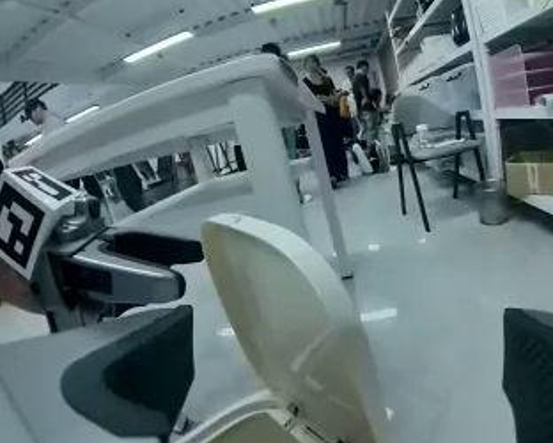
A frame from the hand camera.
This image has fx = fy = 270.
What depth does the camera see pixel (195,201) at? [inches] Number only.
25.1
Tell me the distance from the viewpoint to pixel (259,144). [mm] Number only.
359
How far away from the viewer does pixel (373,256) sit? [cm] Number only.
133.9
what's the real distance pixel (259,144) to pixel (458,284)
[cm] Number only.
96.8
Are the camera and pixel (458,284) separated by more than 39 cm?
Yes.
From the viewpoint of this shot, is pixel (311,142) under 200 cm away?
Yes.
